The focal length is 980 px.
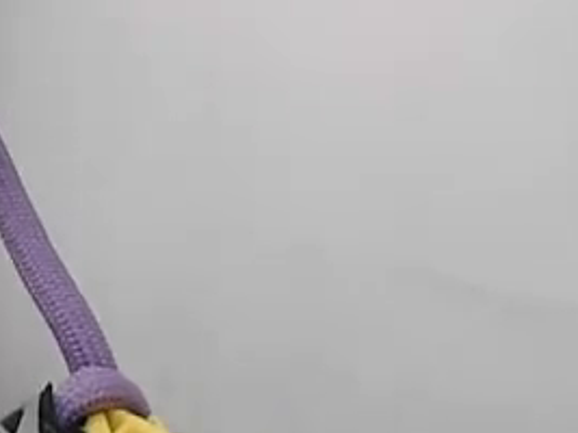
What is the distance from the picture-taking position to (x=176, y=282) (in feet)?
3.870

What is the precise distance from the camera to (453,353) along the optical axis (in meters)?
0.890

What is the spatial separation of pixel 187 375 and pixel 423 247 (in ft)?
1.255

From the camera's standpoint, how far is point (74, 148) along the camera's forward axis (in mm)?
1344

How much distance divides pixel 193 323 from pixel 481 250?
40.7 cm

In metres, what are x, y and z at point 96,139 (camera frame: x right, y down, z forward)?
(-0.260, -0.105, 1.307)

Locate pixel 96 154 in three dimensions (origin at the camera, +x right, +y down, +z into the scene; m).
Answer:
(-0.260, -0.084, 1.307)

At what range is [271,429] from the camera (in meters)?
1.056

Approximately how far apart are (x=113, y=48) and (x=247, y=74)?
27.2 centimetres

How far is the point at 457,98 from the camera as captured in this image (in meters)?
0.894

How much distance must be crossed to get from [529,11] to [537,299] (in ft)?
0.776

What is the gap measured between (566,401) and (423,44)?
1.111 ft

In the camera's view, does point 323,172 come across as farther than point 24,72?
No

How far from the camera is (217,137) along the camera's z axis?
1129 mm

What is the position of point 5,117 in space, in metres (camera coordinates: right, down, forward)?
(-0.441, -0.155, 1.489)

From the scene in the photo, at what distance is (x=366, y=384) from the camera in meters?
0.963

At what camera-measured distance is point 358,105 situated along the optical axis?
0.977m

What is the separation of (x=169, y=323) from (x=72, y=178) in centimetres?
29.2

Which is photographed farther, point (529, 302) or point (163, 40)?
point (163, 40)

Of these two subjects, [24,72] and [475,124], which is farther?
[24,72]

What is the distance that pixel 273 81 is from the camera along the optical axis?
41.83 inches
